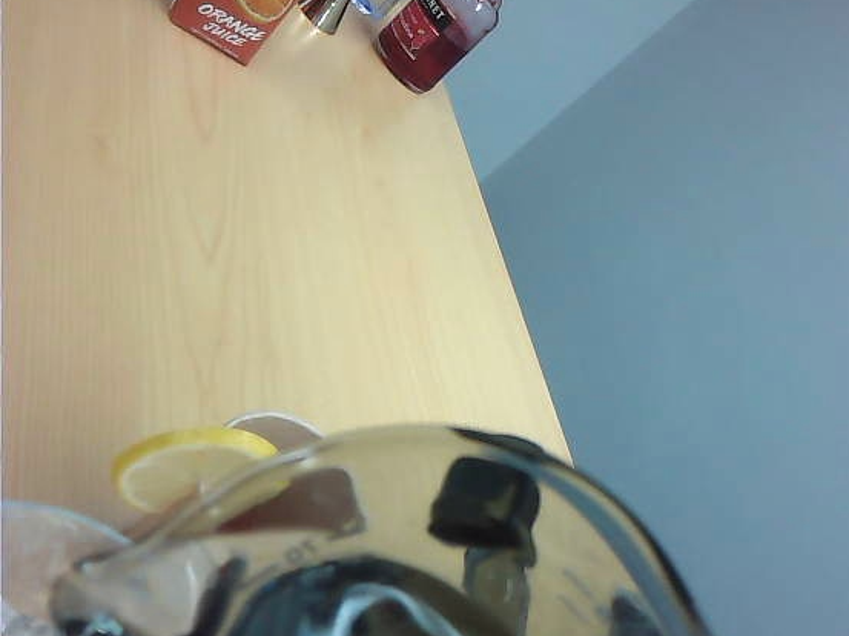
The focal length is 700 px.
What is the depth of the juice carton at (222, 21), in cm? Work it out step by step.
Real size ≈ 8.3 cm
Endpoints: (172, 21), (281, 21)
Size in the image = 281 - 172 = 109 px
Depth = focal length × real size / size in the image = 700 × 8.3 / 109 = 53.3 cm
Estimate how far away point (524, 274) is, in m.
2.222
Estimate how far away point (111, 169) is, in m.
0.432
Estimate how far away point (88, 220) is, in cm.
39.9
